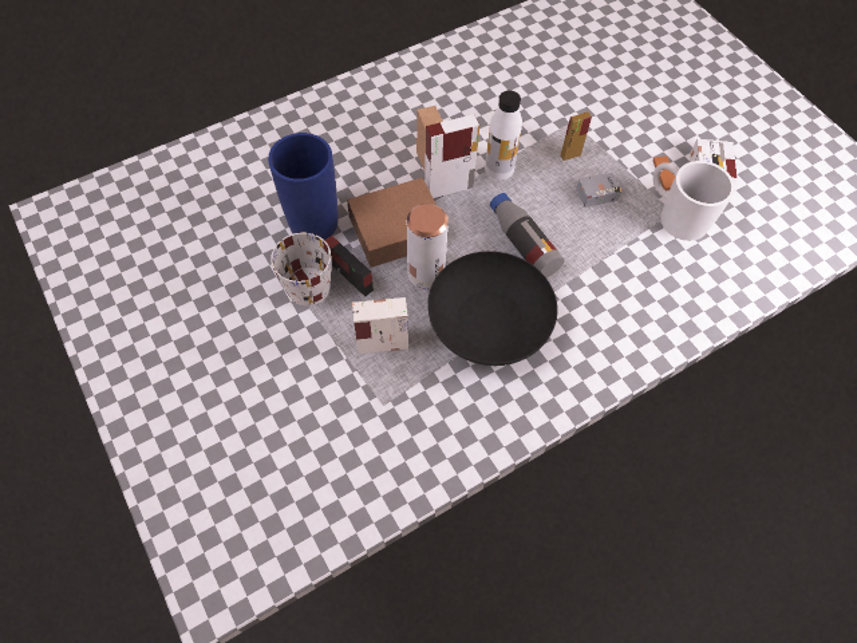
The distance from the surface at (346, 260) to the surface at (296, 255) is 0.07 m.
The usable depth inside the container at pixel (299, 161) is 0.14 m.
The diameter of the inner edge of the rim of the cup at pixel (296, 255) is 0.08 m.
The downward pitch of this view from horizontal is 61°.
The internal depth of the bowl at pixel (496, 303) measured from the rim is 0.04 m.
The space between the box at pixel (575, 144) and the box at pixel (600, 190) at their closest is 0.06 m.
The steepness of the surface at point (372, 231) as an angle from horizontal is 0°.
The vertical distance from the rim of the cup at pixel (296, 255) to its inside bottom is 0.07 m.
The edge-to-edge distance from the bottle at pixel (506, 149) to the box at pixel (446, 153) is 0.03 m.
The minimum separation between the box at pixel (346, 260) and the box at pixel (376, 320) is 0.06 m.
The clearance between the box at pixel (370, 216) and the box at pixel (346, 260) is 0.02 m.
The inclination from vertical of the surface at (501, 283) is 62°.
